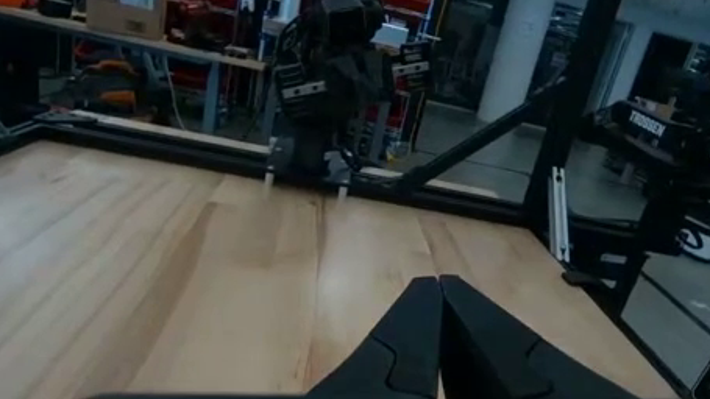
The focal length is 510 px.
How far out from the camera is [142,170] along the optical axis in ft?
2.253

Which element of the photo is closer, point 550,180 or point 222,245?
point 222,245

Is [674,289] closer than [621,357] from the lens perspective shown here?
No

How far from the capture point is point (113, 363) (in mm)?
342

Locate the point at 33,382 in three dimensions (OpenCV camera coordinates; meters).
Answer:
(-0.191, 0.110, 0.314)

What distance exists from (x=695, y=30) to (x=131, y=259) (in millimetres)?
5853

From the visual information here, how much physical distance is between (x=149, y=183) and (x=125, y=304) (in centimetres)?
27.7

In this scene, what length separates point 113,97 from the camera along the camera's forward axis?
2636mm

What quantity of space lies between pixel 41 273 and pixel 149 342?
12.6 cm

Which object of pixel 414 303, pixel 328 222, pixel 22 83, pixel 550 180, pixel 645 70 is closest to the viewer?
pixel 414 303

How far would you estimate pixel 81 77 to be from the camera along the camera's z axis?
8.843 ft

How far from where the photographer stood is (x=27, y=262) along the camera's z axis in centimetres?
43.5

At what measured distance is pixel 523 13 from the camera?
5.050m

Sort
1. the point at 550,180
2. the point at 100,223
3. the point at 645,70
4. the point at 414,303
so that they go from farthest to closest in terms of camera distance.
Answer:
the point at 645,70
the point at 550,180
the point at 100,223
the point at 414,303

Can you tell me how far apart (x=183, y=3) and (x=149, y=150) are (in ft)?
8.369

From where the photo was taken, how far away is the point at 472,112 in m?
5.280

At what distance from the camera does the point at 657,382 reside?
438 millimetres

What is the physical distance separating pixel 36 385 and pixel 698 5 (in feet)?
19.664

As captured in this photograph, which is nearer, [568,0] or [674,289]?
[674,289]

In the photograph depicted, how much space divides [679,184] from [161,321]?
78.3 cm

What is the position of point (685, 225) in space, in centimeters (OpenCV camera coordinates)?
(55.5, 4.3, 79.7)

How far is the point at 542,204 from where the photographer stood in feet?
2.537

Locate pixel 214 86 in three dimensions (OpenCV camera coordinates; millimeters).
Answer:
(-799, -648, 3009)
